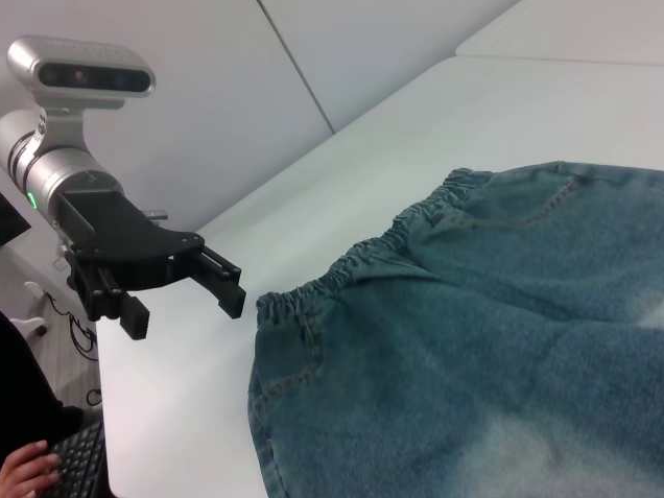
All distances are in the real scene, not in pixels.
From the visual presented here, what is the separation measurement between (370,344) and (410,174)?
0.254 metres

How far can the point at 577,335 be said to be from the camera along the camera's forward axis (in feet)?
1.191

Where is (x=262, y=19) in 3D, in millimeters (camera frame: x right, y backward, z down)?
(-86, -789, -284)

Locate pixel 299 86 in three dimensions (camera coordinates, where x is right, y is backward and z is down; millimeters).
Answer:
(-43, -839, -216)

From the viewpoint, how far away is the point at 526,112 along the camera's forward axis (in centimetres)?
64.4

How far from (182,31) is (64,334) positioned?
7.408ft

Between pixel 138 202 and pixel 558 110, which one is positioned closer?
pixel 558 110

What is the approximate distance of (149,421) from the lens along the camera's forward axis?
54.9 cm

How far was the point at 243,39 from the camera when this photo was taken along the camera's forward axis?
31.09 inches

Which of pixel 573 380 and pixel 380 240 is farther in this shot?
pixel 380 240

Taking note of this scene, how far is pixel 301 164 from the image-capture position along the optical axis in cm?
87.4

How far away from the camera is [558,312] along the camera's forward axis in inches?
15.70

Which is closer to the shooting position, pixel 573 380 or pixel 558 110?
pixel 573 380

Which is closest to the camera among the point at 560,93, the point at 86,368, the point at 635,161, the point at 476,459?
the point at 476,459

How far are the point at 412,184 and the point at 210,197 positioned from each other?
32.4 cm

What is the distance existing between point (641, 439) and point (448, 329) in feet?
0.510

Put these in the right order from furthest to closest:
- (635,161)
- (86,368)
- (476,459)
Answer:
(86,368) → (635,161) → (476,459)

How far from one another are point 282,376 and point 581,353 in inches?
9.02

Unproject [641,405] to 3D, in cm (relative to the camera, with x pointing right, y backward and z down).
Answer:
(15.2, -31.2, 7.7)

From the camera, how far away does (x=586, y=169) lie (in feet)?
1.647

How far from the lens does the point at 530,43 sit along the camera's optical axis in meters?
0.788

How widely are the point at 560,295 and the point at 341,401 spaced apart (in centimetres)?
16.2

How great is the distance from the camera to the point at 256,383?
19.80 inches
